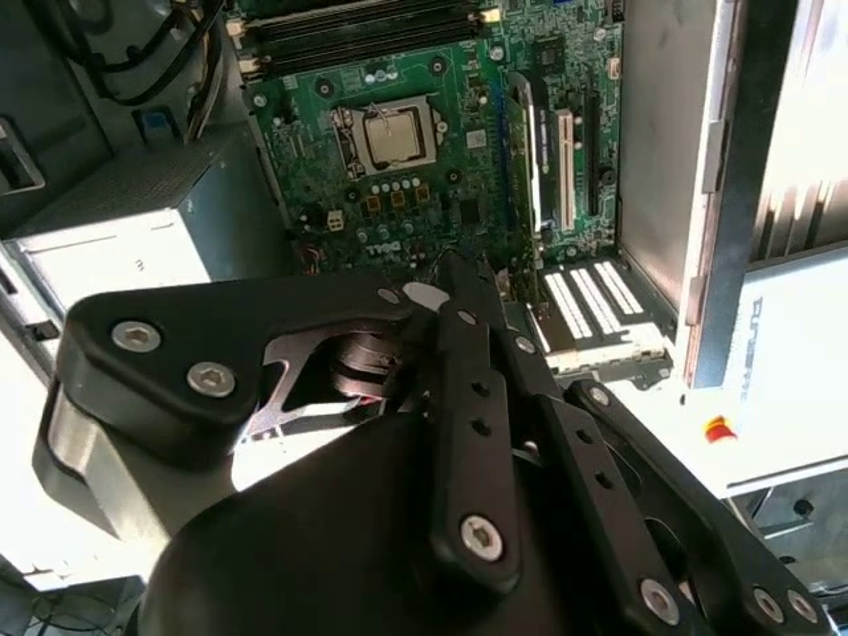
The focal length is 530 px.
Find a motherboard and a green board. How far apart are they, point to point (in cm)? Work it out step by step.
Motherboard: at (428, 126), depth ≈ 35.6 cm
Green board: at (460, 202), depth ≈ 39.1 cm
Difference across the image ≈ 5.0 cm
Depth difference = 39.1 - 35.6 = 3.5 cm
Total distance = √(difference across the image² + depth difference²) = √(5.0² + 3.5²) = 6.1 cm
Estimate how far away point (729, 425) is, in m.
0.514
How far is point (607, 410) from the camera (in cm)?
11.5
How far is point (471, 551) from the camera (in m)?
0.061
